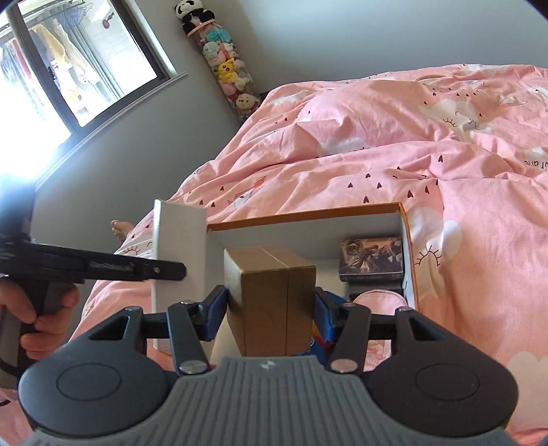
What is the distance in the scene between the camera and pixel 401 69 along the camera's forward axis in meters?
1.375

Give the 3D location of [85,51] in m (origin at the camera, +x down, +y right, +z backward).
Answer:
(-1.595, -1.643, -1.403)

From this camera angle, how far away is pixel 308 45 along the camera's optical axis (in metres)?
1.534

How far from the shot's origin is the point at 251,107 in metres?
1.957

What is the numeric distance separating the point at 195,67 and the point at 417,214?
2021 millimetres

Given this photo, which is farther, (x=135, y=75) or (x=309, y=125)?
(x=135, y=75)

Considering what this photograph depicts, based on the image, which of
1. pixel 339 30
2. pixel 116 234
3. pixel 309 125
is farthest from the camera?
pixel 339 30

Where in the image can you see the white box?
(178,247)

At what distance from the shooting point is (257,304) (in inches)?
4.52

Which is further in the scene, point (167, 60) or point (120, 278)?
point (167, 60)

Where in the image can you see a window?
[69,62]

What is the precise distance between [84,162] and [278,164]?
114.4 cm

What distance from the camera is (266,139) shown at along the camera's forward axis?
69.9cm

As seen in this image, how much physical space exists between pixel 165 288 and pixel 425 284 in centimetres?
33.4

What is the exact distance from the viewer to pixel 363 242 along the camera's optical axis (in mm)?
344

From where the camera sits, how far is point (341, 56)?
1.507 m

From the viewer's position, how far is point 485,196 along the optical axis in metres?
0.259

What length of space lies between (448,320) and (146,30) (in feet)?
7.377

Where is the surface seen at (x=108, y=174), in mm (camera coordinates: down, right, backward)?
(-326, -920, -1237)

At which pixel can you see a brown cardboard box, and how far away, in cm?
(271,295), 11.5 cm
